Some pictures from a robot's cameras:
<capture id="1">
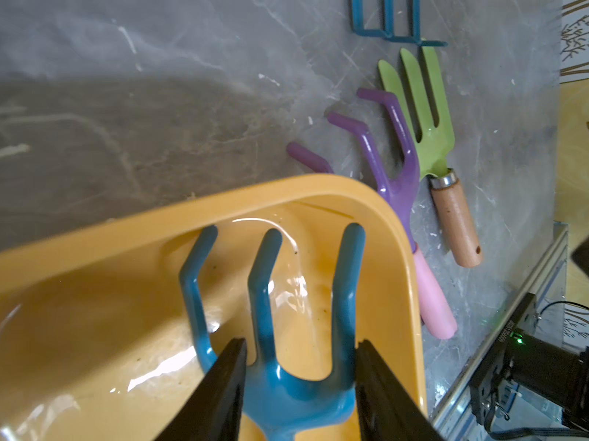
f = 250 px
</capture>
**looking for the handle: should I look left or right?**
Right.

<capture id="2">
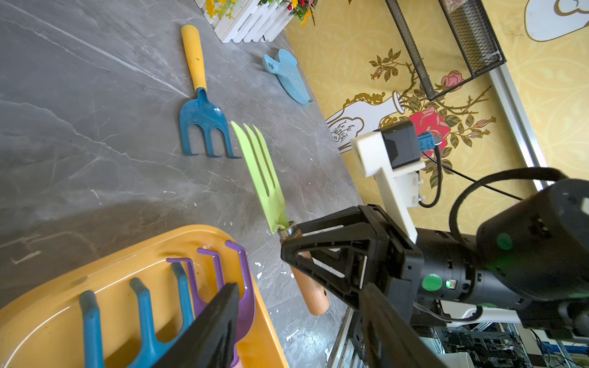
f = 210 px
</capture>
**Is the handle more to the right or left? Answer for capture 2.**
Left.

